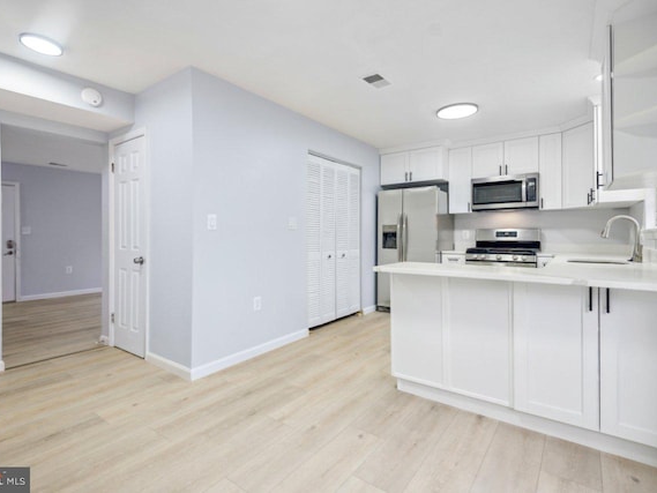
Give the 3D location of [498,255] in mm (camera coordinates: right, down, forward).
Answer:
(2100, 114, 4322)

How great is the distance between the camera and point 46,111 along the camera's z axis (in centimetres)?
275

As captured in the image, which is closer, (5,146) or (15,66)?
(15,66)

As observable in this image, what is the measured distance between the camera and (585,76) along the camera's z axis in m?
2.83

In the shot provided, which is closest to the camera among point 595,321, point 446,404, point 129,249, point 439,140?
point 595,321

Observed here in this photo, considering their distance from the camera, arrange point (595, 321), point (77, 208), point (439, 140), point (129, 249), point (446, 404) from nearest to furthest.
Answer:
point (595, 321)
point (446, 404)
point (129, 249)
point (439, 140)
point (77, 208)

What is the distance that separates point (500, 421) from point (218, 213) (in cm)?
245

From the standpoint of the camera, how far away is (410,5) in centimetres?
195

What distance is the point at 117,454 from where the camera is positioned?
5.67 feet

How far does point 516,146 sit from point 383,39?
2.88 metres

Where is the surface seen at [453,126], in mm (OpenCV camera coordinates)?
(1463, -1414, 4086)

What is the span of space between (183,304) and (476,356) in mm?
2140

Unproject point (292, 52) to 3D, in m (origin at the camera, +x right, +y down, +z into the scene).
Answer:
(-0.26, -1.37, 2.43)

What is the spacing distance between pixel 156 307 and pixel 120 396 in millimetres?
764

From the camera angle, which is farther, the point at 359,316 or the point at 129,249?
the point at 359,316

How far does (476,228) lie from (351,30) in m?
3.58

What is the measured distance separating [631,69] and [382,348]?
2.67 metres

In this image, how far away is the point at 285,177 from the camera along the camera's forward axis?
3.46 meters

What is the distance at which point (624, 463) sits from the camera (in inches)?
67.3

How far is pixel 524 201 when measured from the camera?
4251 mm

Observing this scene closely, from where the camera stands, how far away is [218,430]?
1.97 m

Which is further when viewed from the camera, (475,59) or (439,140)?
(439,140)

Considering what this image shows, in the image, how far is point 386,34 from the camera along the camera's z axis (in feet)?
7.27
